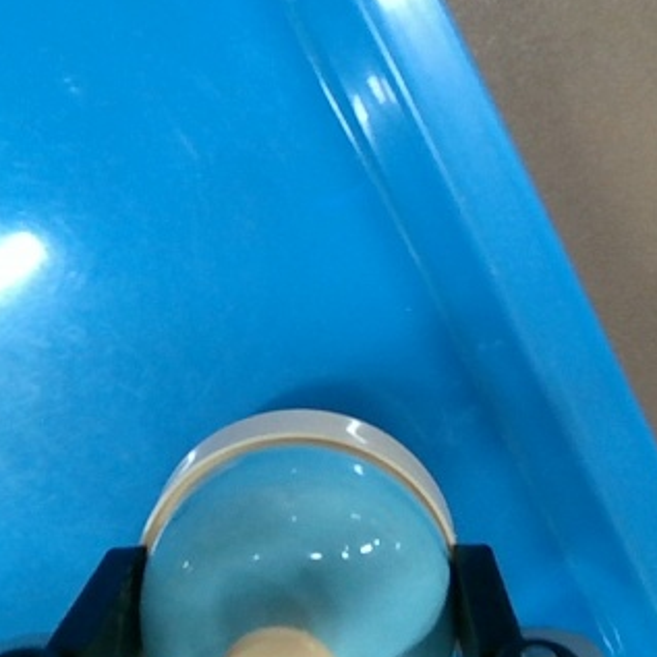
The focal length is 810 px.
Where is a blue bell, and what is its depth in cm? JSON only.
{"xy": [299, 606], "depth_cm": 12.7}
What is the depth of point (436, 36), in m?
0.13
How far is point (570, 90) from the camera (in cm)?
16.5
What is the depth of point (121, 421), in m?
0.18
